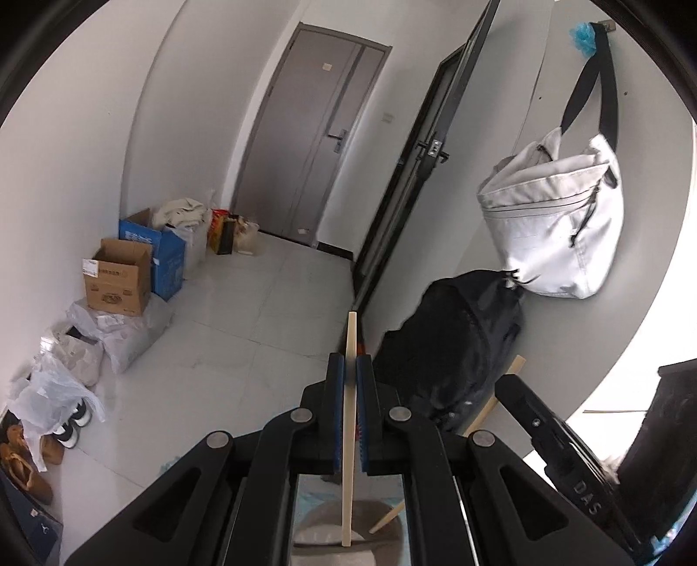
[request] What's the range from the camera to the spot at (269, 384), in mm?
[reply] Approximately 973 mm.
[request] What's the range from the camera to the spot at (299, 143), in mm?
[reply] Approximately 1967 mm.
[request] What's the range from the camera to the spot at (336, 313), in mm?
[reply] Approximately 1590 mm.
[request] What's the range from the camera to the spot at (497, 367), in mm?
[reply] Approximately 405 mm.
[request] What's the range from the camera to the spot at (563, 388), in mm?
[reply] Approximately 294 mm.
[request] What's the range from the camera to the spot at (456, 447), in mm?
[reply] Approximately 68 mm.
